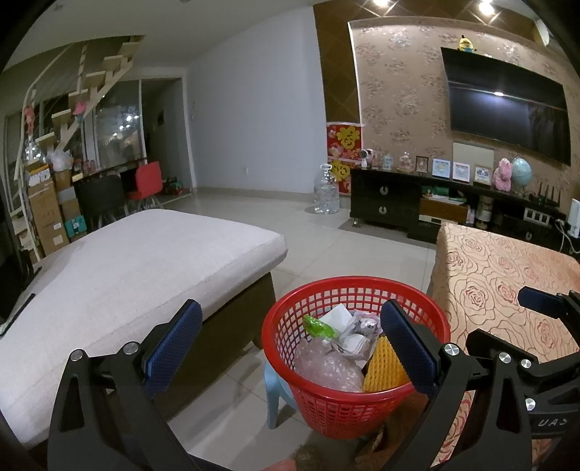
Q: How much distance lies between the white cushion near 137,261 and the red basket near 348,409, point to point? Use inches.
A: Approx. 20.9 in
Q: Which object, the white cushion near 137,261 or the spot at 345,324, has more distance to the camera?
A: The white cushion near 137,261
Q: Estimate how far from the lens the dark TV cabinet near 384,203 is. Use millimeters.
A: Approx. 1437 mm
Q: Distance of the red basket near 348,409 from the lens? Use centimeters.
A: Approx. 15.9 cm
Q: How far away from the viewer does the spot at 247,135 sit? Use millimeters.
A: Approx. 2472 mm
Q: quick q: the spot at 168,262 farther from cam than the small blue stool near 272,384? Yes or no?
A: Yes
